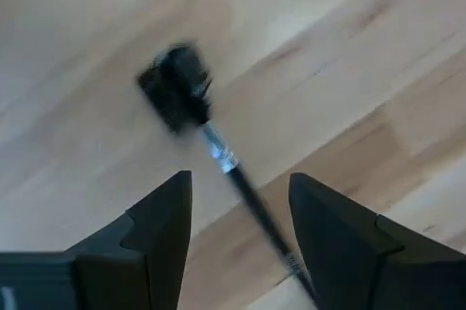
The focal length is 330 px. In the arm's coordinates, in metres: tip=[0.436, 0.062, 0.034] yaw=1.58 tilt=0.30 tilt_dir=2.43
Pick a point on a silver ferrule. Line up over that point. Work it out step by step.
Silver ferrule: pixel (222, 154)
Going straight down, the gripper lands at: (231, 174)
Offset right in the picture ≈ -0.004 m
Offset up in the picture ≈ 0.009 m
Picture right, in the arm's axes = (cos(yaw), sin(yaw)) = (cos(1.58), sin(1.58)) = (-0.009, 1.000)
Picture up, in the arm's axes = (-sin(yaw), cos(yaw)) = (-1.000, -0.009)
Move = offset right × picture right + offset up × picture up = -0.004 × (-0.009, 1.000) + 0.009 × (-1.000, -0.009) = (-0.009, -0.004) m
Goal = tip + move = (0.436, 0.062) + (-0.009, -0.004) = (0.427, 0.058) m
Distance to move = √((-0.009)² + (-0.004)²) = 0.010 m
Lined up before the move (within 0.02 m)? 0.010 < 0.02, so yes
